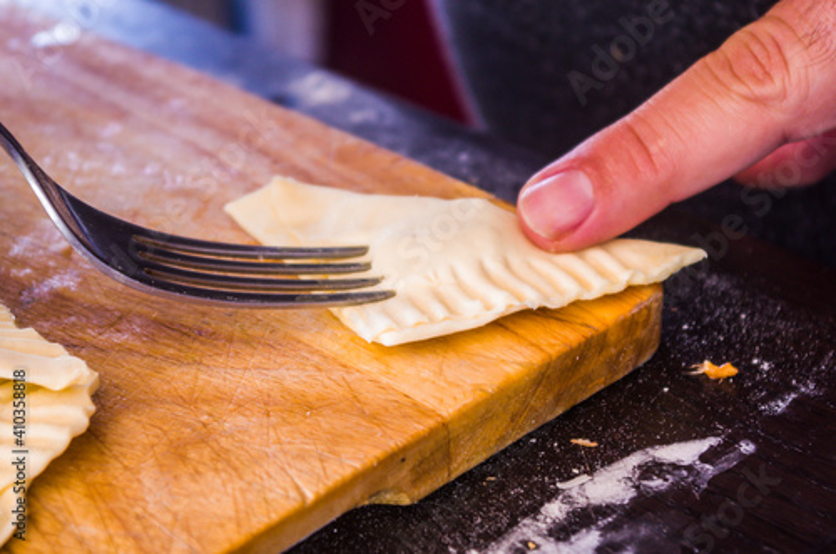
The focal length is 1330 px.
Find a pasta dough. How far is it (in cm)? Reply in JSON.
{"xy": [447, 258], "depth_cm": 26.1}
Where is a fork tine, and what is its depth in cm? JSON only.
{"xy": [270, 297], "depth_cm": 24.6}
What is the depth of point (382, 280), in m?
0.258
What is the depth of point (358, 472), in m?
0.219
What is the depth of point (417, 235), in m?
0.267
